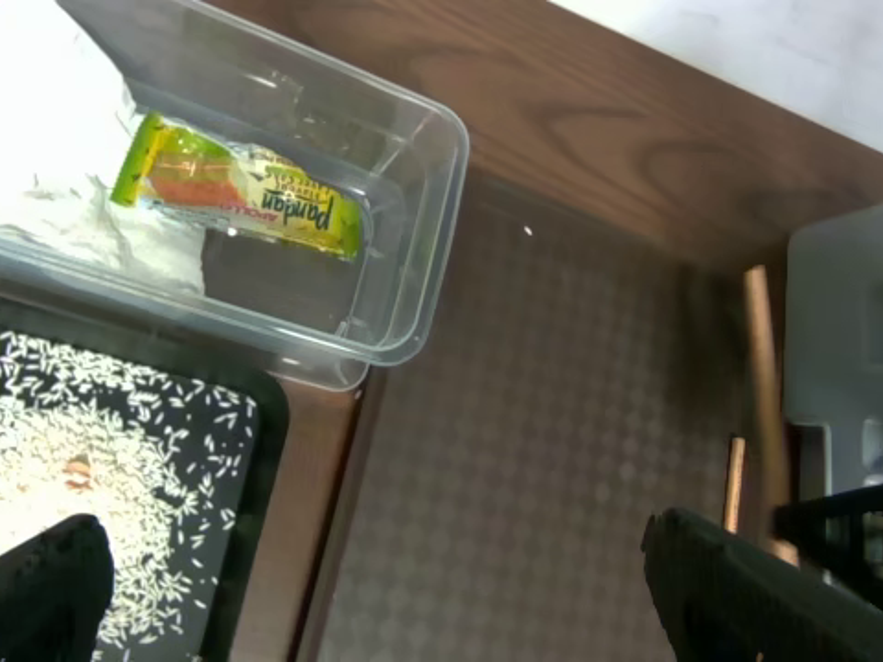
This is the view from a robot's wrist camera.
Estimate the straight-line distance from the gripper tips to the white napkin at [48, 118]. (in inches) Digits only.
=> 11.7
